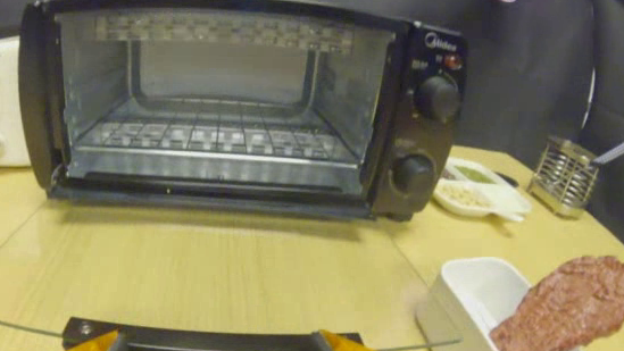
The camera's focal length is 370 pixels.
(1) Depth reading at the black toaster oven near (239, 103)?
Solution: 47.3cm.
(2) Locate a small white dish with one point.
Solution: (475, 191)
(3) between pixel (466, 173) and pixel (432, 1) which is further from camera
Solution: Pixel (432, 1).
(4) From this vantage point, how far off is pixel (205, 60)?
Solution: 44.5cm.
